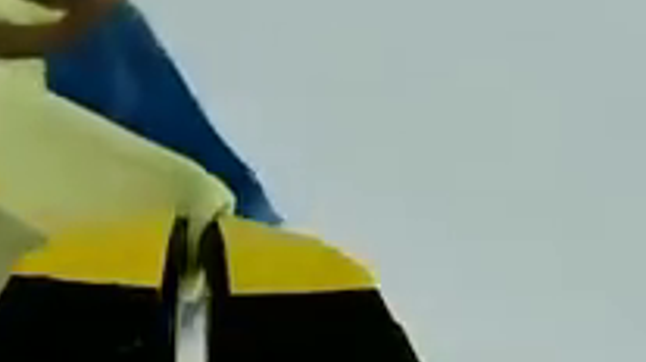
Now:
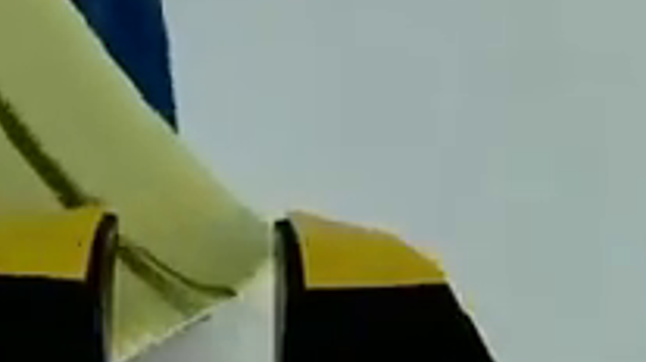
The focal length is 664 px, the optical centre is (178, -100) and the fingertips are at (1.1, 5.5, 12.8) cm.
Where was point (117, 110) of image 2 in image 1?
[125, 157]
